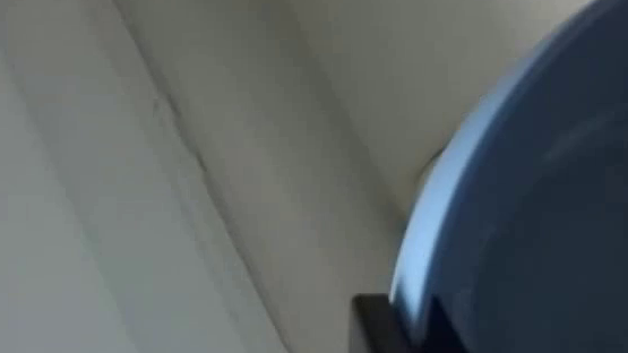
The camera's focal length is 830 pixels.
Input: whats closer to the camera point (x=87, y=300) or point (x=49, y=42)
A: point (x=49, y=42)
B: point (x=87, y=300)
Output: B
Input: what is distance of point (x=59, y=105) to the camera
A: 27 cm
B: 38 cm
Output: B
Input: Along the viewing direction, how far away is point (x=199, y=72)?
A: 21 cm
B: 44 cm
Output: B
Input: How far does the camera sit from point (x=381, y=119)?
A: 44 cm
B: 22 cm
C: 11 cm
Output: A
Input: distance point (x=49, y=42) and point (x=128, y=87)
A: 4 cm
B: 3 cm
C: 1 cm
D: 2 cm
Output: A
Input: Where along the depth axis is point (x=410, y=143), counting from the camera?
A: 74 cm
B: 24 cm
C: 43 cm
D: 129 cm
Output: C
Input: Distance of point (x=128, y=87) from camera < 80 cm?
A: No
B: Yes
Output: B
